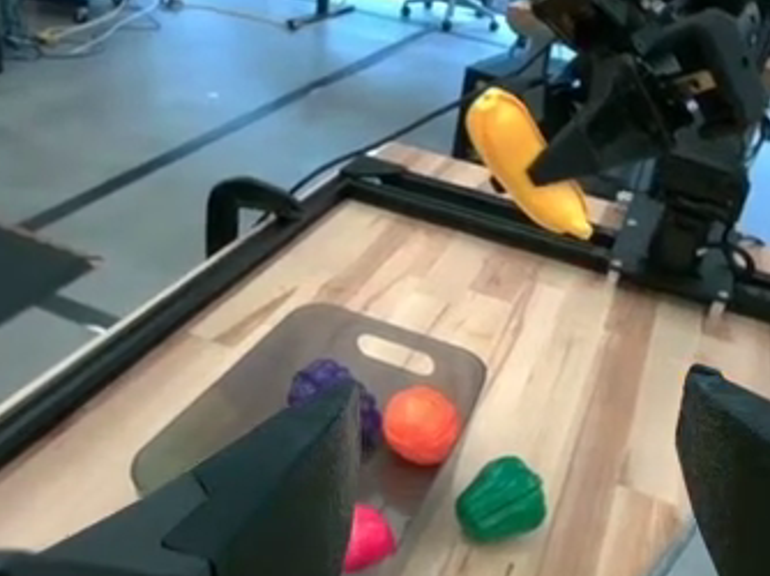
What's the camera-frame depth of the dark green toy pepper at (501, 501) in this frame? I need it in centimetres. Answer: Roughly 44.8 cm from the viewpoint.
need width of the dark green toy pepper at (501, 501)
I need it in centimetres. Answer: 5.2 cm wide.
